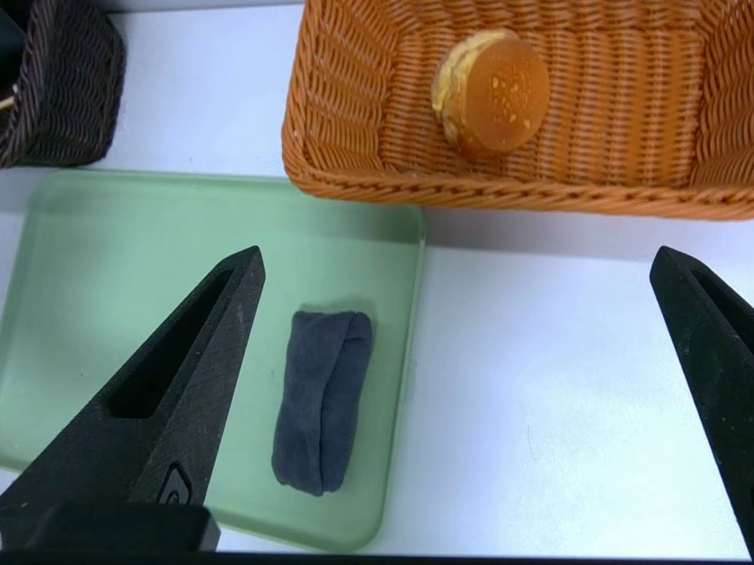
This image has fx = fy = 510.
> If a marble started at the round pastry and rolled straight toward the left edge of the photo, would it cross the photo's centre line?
yes
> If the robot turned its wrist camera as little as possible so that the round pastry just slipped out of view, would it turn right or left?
left
